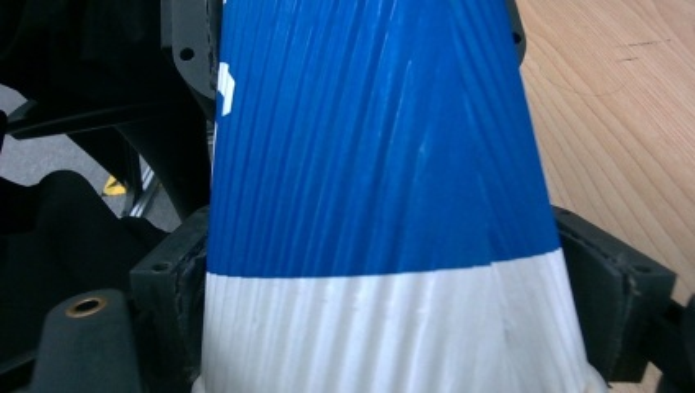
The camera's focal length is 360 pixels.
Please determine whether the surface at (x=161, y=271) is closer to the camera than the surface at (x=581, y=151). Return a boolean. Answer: True
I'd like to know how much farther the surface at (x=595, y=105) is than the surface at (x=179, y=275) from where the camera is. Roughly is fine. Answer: 7 in.
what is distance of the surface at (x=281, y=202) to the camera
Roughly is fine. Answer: 2 in.
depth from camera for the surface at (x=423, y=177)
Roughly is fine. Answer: 2 in.
